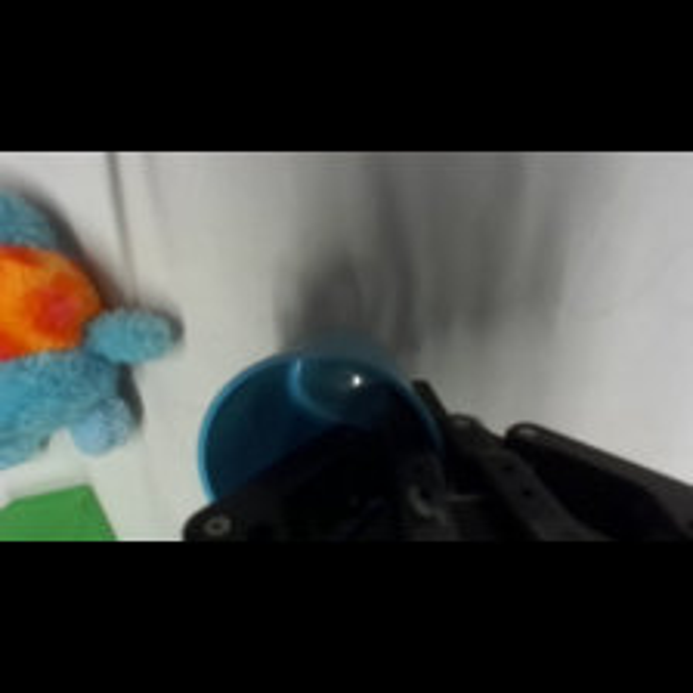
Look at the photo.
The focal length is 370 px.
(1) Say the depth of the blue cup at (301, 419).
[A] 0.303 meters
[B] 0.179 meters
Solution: B
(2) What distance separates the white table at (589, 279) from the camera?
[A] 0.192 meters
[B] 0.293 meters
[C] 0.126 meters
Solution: A
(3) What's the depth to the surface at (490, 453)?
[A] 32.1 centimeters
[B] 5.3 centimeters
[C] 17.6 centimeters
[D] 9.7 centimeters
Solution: D
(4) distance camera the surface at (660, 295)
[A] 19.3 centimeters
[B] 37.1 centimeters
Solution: A
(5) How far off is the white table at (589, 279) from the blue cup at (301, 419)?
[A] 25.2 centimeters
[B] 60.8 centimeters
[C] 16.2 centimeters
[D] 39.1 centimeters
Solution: C
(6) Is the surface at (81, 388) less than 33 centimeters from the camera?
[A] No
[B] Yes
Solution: B
